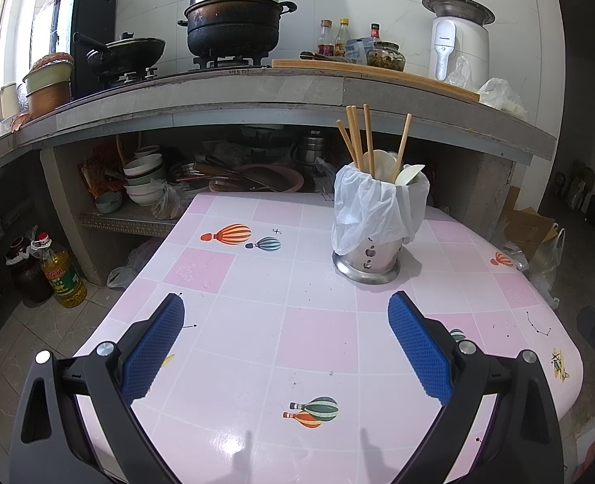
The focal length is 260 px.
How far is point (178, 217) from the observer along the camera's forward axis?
722 millimetres

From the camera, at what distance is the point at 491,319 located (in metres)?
0.313

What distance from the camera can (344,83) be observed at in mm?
387

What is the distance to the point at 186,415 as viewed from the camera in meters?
0.202

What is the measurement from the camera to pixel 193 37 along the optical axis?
474 millimetres

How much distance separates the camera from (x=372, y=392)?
0.792 ft

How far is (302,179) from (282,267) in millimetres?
416

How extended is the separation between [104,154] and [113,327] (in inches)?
35.36

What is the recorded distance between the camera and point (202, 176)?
0.708 meters

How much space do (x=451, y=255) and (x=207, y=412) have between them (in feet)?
1.605

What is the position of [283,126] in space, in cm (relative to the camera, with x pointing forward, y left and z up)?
(84.8, 4.7, 41.2)

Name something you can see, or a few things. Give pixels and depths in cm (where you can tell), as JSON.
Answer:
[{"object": "large pot", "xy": [235, 18], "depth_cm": 43.5}, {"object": "white appliance", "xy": [458, 39], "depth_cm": 48.4}, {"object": "concrete counter", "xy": [285, 89], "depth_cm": 40.1}, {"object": "steel utensil holder", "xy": [368, 258], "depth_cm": 37.2}, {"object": "oil bottle", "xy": [60, 272]}, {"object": "pink tiled table", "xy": [309, 334], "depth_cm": 30.8}]

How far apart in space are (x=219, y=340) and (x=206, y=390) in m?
0.070

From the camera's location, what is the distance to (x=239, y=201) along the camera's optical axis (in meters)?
0.551

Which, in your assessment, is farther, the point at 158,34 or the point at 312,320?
the point at 158,34

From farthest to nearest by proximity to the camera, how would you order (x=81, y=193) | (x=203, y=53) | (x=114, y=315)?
(x=81, y=193)
(x=203, y=53)
(x=114, y=315)

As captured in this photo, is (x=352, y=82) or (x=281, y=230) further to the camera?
(x=281, y=230)

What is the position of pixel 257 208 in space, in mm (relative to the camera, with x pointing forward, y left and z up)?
(539, 85, 71)
